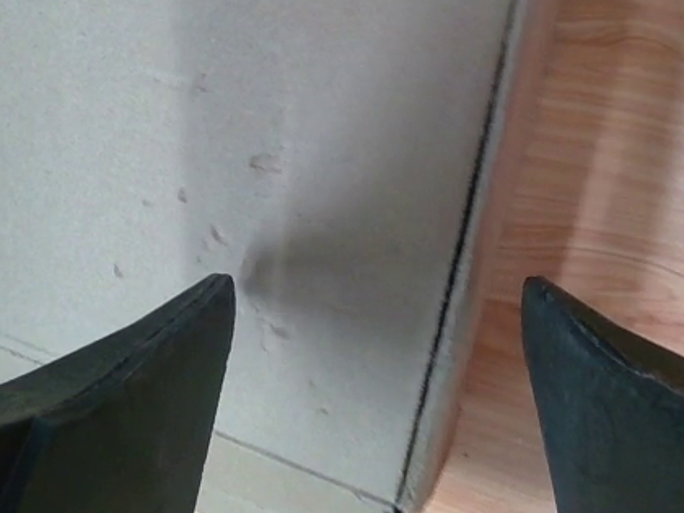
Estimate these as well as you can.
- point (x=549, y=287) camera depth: 13 cm
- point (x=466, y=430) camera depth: 23 cm
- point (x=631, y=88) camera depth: 17 cm
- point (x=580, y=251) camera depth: 19 cm
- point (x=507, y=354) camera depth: 21 cm
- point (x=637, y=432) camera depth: 8 cm
